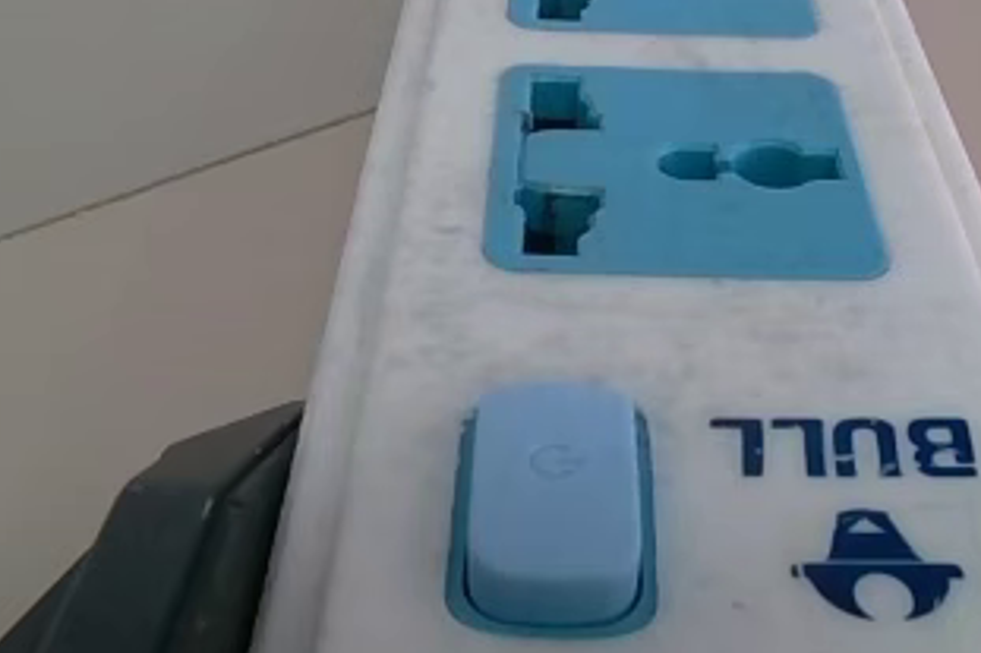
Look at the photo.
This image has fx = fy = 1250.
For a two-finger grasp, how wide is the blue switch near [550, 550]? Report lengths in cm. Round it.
about 1 centimeter

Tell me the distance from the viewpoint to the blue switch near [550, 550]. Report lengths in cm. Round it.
about 7 centimeters

